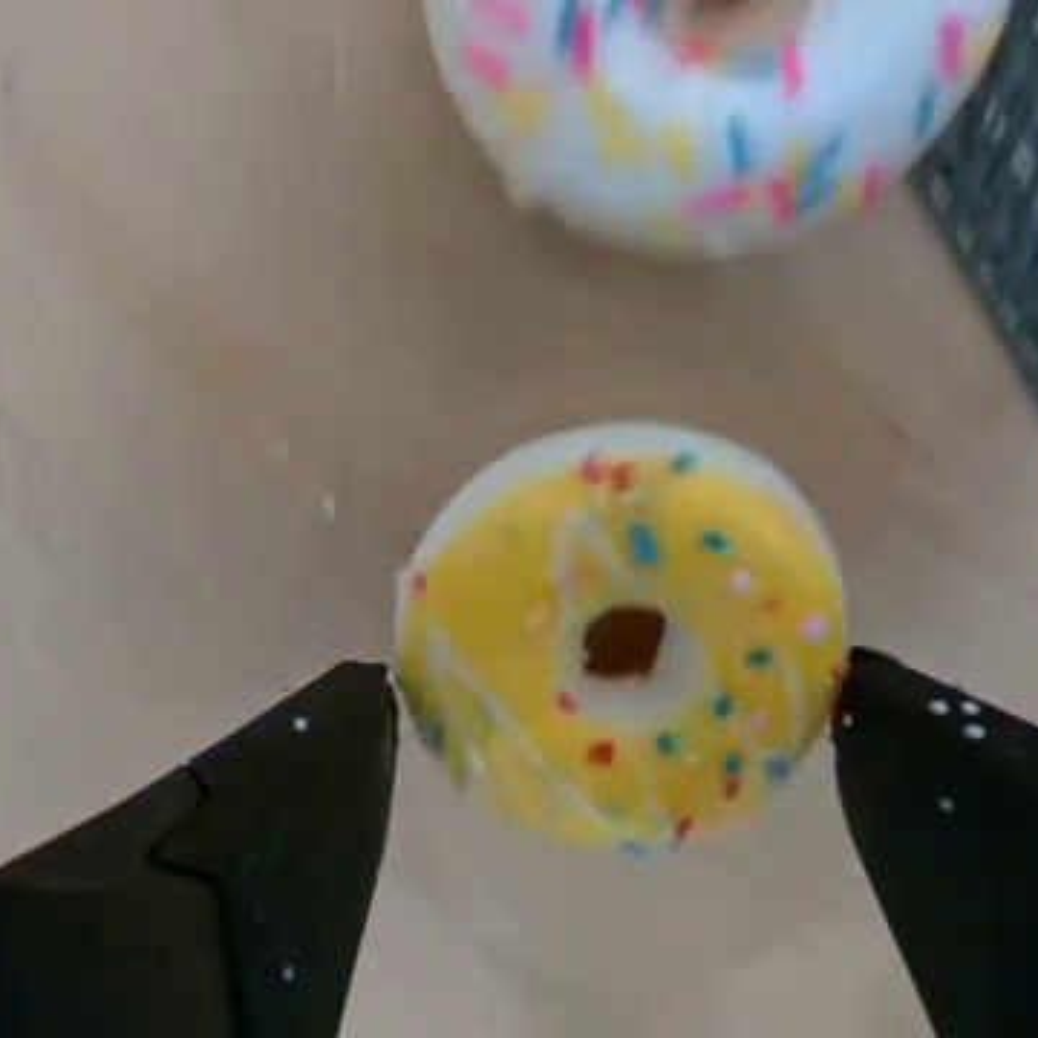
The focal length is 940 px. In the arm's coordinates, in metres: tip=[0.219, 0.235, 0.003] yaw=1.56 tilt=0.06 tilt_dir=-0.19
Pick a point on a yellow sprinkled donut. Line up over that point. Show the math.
Yellow sprinkled donut: pixel (624, 635)
Spot straight below the gripper: (613, 684)
Offset right in the picture ≈ 0.000 m
Offset up in the picture ≈ 0.012 m
Picture right, in the arm's axes = (cos(yaw), sin(yaw)) = (cos(1.56), sin(1.56)) = (0.011, 1.000)
Picture up, in the arm's axes = (-sin(yaw), cos(yaw)) = (-1.000, 0.011)
Move = offset right · picture right + offset up · picture up = 0.000 · (0.011, 1.000) + 0.012 · (-1.000, 0.011) = (-0.012, 0.000) m
Target = tip + move = (0.219, 0.235) + (-0.012, 0.000) = (0.207, 0.235) m
Distance to move = √((-0.012)² + 0.000²) = 0.012 m
Lined up before the move (within 0.02 m)? 0.012 < 0.02, so yes
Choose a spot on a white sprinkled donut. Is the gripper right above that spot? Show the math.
White sprinkled donut: pixel (707, 105)
Spot straight below the gripper: (613, 684)
Offset right in the picture ≈ 0.004 m
Offset up in the picture ≈ 0.062 m
Picture right, in the arm's axes = (cos(yaw), sin(yaw)) = (cos(1.56), sin(1.56)) = (0.011, 1.000)
Picture up, in the arm's axes = (-sin(yaw), cos(yaw)) = (-1.000, 0.011)
Move = offset right · picture right + offset up · picture up = 0.004 · (0.011, 1.000) + 0.062 · (-1.000, 0.011) = (-0.062, 0.005) m
Target = tip + move = (0.219, 0.235) + (-0.062, 0.005) = (0.157, 0.240) m
Distance to move = √((-0.062)² + 0.005²) = 0.062 m
Lined up (within 0.02 m)? 0.062 ≥ 0.02, so no
